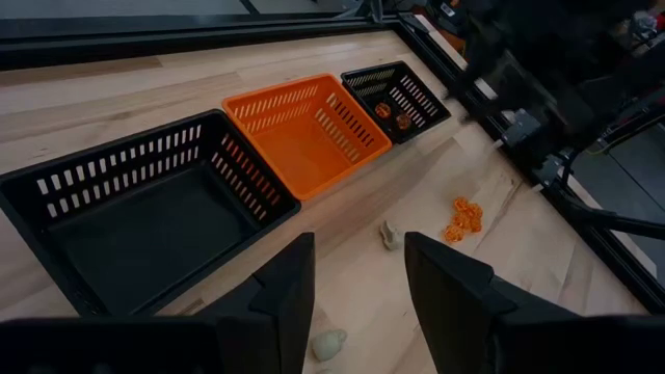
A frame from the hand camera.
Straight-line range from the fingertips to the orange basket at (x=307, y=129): 12.3 inches.
